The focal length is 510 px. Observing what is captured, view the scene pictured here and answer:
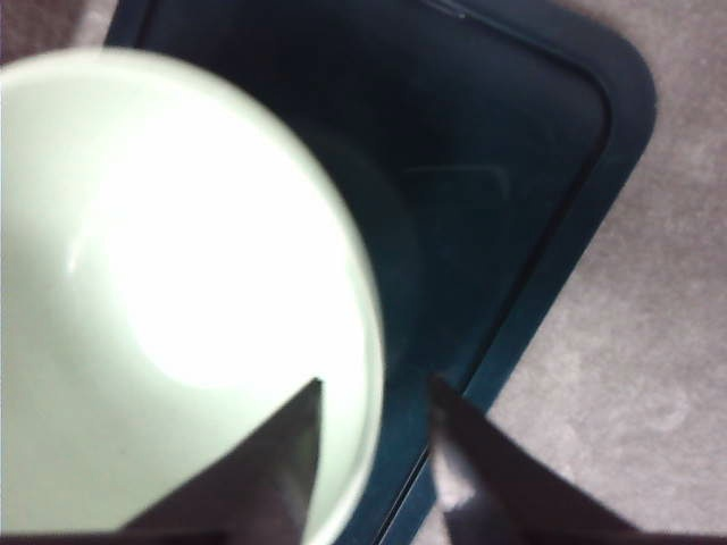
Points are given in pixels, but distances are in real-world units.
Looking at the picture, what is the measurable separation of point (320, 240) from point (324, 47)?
0.193 feet

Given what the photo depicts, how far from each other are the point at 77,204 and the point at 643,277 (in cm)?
16.4

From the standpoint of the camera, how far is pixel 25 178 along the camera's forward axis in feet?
0.426

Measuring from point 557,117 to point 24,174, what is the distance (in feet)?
0.465

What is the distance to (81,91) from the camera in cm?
12.1

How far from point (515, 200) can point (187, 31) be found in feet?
0.367

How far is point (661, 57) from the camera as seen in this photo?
0.144 meters

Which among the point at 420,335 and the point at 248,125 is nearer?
the point at 248,125

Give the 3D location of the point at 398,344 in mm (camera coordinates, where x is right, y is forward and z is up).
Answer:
(8, 165, -24)

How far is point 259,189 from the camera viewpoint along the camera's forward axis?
14.7cm

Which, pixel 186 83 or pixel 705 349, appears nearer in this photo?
pixel 186 83

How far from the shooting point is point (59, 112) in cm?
12.4

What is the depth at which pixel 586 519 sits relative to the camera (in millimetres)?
69

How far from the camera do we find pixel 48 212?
0.461 ft

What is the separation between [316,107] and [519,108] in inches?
2.36

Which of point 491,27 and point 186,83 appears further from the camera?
point 491,27

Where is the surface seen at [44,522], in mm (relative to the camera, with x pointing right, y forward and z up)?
(-91, 141, -70)

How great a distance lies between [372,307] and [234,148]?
0.204 feet

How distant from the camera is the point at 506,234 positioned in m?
0.154

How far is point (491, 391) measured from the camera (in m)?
0.160

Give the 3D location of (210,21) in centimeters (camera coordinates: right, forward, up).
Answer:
(-4.9, 15.6, 7.6)
